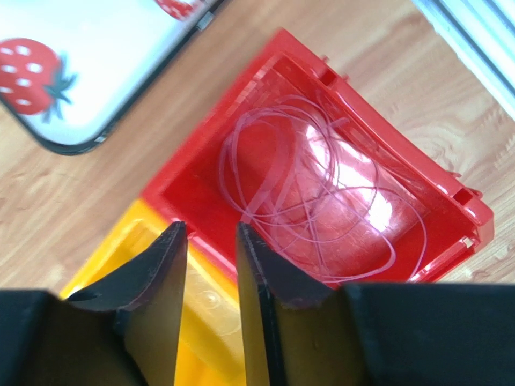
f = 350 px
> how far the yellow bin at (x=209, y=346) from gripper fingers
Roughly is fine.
approximately 19 centimeters
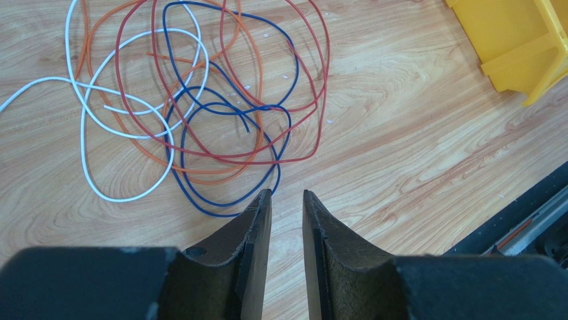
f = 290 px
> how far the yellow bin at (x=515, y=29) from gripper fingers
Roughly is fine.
approximately 31 centimeters
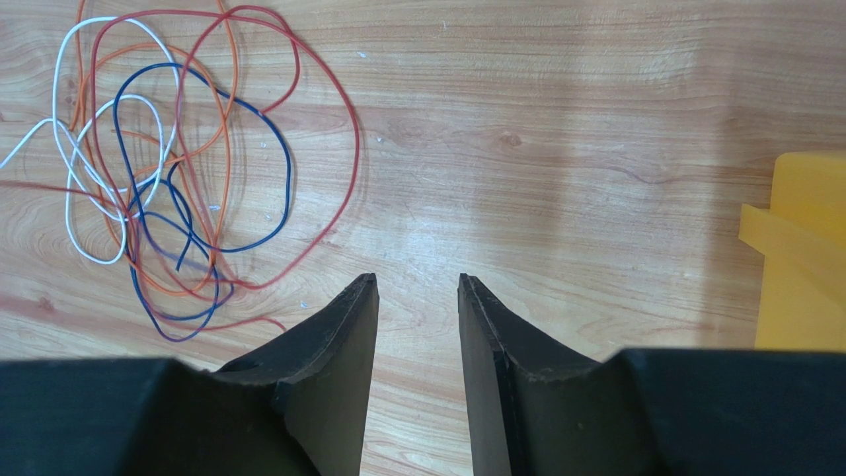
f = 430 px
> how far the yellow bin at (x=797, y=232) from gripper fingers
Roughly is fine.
approximately 12 centimeters
